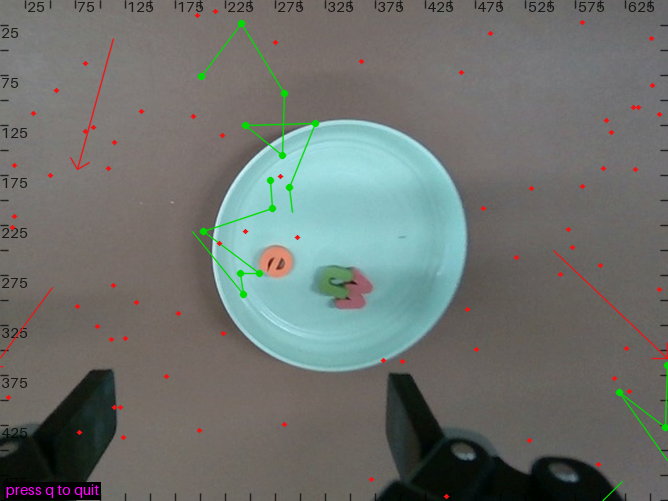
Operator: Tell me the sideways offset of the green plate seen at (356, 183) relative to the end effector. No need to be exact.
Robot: right by 3 in
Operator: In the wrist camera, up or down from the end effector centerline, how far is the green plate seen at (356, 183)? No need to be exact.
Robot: up by 2 in
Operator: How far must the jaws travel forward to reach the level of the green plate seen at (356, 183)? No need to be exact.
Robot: about 8 in
